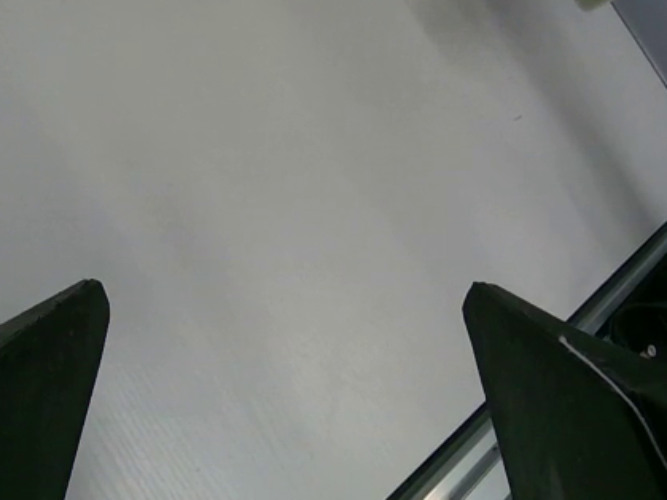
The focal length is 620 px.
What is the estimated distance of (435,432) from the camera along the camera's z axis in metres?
0.40

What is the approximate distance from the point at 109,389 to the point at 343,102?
25.2cm

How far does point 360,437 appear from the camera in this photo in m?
0.37

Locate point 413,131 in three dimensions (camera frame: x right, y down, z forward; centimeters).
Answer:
(6.0, -9.0, 47.1)

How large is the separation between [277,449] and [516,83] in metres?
0.39

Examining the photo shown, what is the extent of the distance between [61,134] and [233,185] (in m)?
0.10

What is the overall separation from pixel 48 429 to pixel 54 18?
31.2cm

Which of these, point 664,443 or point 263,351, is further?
point 263,351

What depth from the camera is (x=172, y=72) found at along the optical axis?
1.241 ft

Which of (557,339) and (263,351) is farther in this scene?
(263,351)

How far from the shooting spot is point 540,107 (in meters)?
0.56

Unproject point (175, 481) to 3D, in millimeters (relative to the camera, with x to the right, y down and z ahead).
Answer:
(-79, 116, 312)

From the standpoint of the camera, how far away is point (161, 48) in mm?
379

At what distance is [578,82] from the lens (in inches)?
24.03

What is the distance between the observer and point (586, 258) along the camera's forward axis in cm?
53.1

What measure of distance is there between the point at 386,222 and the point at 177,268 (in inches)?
6.07

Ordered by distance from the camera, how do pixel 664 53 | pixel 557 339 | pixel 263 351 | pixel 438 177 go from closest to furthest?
pixel 557 339 < pixel 263 351 < pixel 438 177 < pixel 664 53

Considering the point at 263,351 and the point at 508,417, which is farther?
the point at 263,351

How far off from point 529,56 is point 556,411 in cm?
54.0

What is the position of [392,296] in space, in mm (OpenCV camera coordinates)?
(38, 31, 415)

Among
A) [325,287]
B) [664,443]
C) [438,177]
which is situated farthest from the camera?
[438,177]

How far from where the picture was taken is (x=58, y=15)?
0.35 meters

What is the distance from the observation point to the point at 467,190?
1.585 feet
